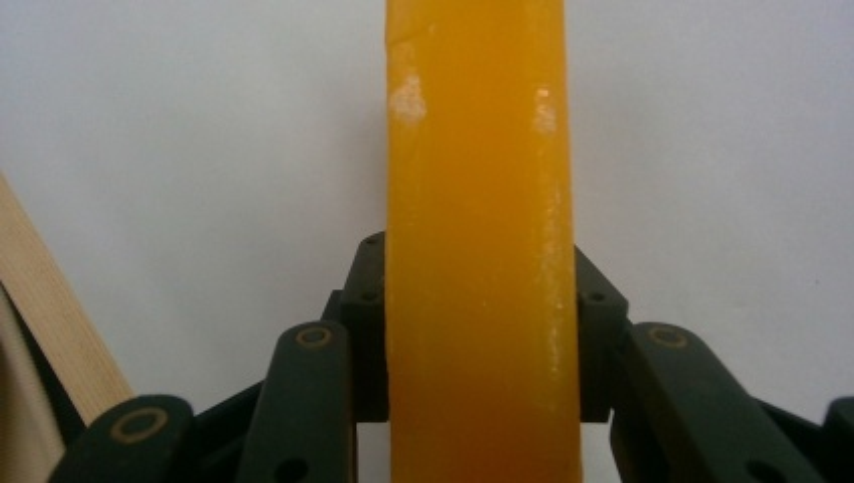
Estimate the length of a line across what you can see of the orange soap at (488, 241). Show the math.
True span ≈ 3.0 cm
Opposite edges: (387, 241), (571, 241)
Span in pixels = 571 - 387 = 184 px
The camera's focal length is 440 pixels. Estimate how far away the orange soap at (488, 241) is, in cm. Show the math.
Depth = focal length * true span / span in pixels = 440 * 3.0 / 184 = 7.2 cm
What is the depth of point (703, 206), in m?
0.131
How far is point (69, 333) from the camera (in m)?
0.137
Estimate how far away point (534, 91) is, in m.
0.070
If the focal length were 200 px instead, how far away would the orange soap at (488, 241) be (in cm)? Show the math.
Depth = focal length * true span / span in pixels = 200 * 3.0 / 184 = 3.3 cm
